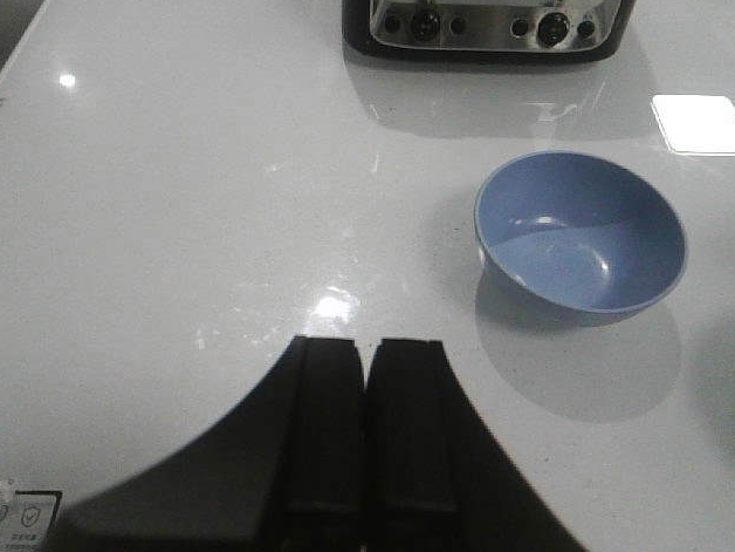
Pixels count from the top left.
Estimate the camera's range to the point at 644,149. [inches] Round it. 20 in
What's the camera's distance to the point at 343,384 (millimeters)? 99 mm
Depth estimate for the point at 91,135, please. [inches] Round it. 20 in
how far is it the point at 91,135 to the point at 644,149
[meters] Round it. 0.48 m
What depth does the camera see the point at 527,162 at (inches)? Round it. 16 in
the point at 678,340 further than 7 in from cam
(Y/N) Y
